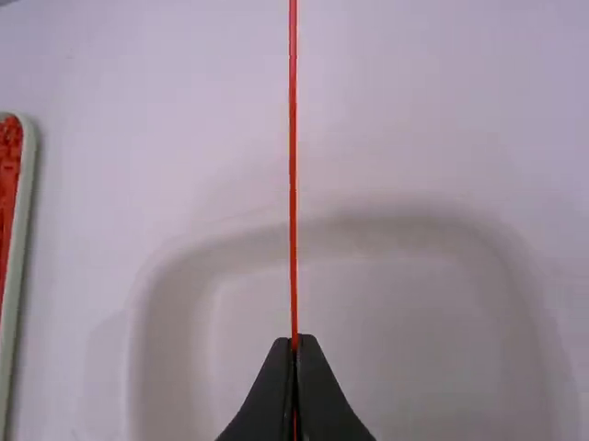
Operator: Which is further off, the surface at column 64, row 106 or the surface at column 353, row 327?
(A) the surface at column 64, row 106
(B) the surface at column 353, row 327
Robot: A
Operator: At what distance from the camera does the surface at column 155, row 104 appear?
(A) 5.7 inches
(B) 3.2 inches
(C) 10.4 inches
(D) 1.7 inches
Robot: C
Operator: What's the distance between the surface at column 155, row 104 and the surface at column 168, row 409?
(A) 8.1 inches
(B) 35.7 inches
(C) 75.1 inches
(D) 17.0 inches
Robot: A
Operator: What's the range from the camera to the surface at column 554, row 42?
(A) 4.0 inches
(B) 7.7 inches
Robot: B
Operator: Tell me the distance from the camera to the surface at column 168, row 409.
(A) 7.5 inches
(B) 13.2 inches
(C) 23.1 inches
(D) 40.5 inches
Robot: A
